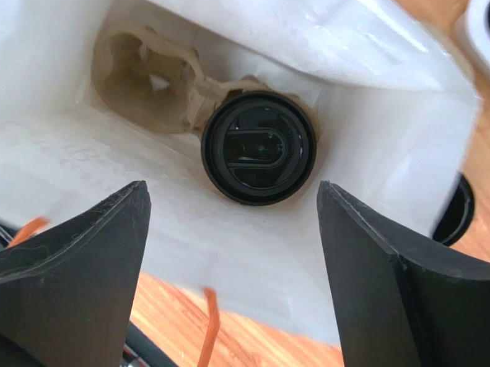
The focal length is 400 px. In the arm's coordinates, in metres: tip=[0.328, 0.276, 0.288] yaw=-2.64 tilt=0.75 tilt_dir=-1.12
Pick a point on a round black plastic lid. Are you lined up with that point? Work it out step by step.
Round black plastic lid: pixel (258, 148)
Where the gripper would land if lowered straight down: (224, 138)
Error right in the picture: about 0.024 m
Error up in the picture: about -0.008 m
Picture right, in the arm's axes = (cos(yaw), sin(yaw)) = (cos(-2.64), sin(-2.64)) = (-0.877, -0.481)
Picture up, in the arm's axes = (-sin(yaw), cos(yaw)) = (0.481, -0.877)
Move = error right * picture right + error up * picture up = 0.024 * (-0.877, -0.481) + (-0.008) * (0.481, -0.877) = (-0.025, -0.005) m
Target = tip + move = (0.328, 0.276) + (-0.025, -0.005) = (0.303, 0.271) m
Length of the move = sqrt((-0.025)^2 + (-0.005)^2) = 0.025 m
Lined up (within 0.02 m)? 0.025 >= 0.02, so no
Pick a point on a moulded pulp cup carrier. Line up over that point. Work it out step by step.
Moulded pulp cup carrier: pixel (148, 79)
Where the gripper would land if lowered straight down: (224, 138)
Error right in the picture: about -0.074 m
Error up in the picture: about 0.046 m
Picture right, in the arm's axes = (cos(yaw), sin(yaw)) = (cos(-2.64), sin(-2.64)) = (-0.877, -0.481)
Picture up, in the arm's axes = (-sin(yaw), cos(yaw)) = (0.481, -0.877)
Move = error right * picture right + error up * picture up = -0.074 * (-0.877, -0.481) + 0.046 * (0.481, -0.877) = (0.087, -0.005) m
Target = tip + move = (0.328, 0.276) + (0.087, -0.005) = (0.415, 0.271) m
Length of the move = sqrt(0.087^2 + (-0.005)^2) = 0.087 m
Already lined up (within 0.02 m)? 0.087 >= 0.02, so no
